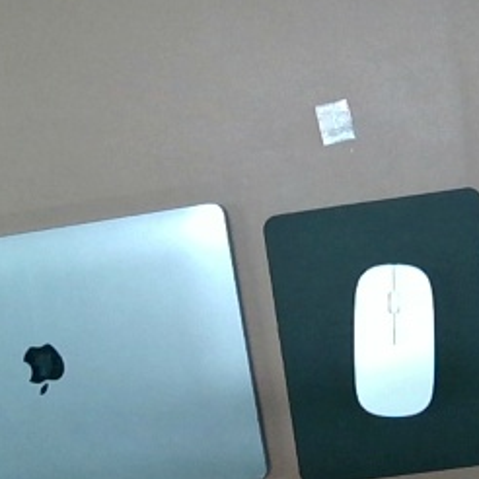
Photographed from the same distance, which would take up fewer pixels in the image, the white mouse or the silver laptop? The white mouse.
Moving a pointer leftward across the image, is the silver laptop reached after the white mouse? Yes.
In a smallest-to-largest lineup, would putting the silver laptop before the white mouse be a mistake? Yes.
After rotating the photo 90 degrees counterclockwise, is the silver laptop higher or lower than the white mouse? Lower.
